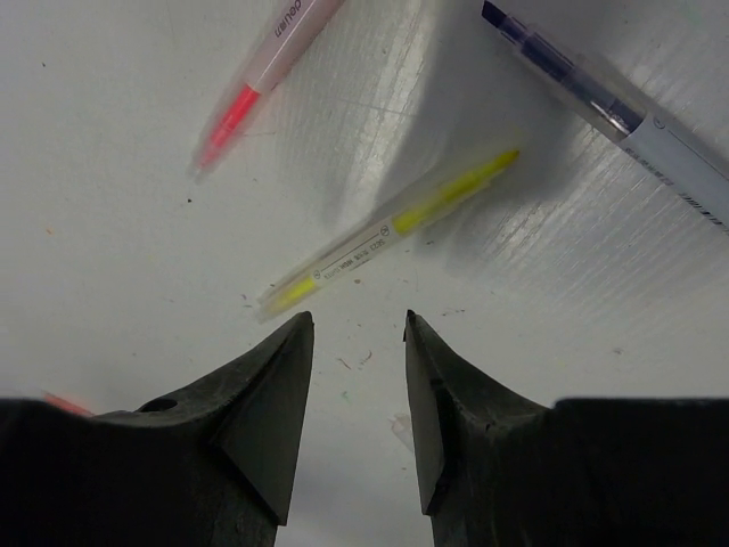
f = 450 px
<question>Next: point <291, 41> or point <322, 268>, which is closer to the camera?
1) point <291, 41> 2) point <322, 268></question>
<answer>1</answer>
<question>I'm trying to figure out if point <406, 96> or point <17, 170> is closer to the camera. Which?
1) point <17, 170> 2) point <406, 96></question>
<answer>2</answer>
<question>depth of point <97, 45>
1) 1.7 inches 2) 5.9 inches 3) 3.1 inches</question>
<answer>2</answer>
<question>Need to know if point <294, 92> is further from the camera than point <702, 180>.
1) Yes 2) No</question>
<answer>1</answer>
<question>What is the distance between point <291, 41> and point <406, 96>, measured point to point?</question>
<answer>1.4 inches</answer>
